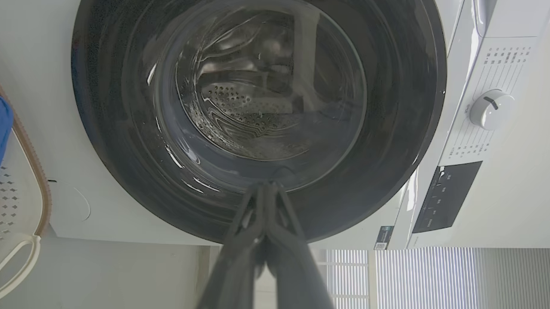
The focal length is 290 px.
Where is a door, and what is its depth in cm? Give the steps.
Location: (116, 116)
Opposite edges: (76, 105), (442, 105)
Apparent span = 442 - 76 = 366 px
Physical span ≈ 49.8 cm
Depth = focal length · physical span / apparent span = 290 · 49.8 / 366 = 39.5 cm
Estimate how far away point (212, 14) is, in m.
0.39
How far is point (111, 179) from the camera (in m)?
0.53
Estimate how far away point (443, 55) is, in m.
0.35
